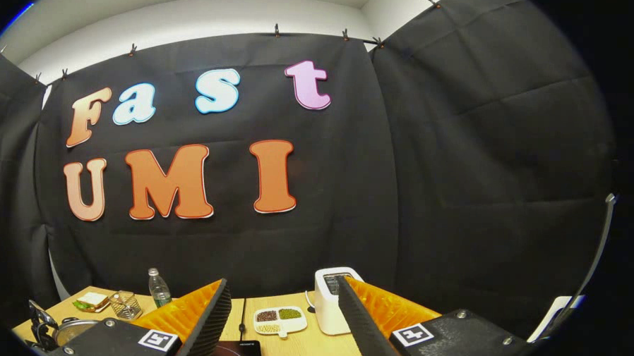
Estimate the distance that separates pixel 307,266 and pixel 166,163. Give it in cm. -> about 74.4 centimetres
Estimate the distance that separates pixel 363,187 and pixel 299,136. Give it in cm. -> about 36.5 centimetres
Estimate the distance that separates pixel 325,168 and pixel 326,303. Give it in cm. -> about 61.1 centimetres
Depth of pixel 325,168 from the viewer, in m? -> about 0.939 metres
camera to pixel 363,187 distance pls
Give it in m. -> about 0.972 metres
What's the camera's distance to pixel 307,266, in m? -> about 0.876 metres
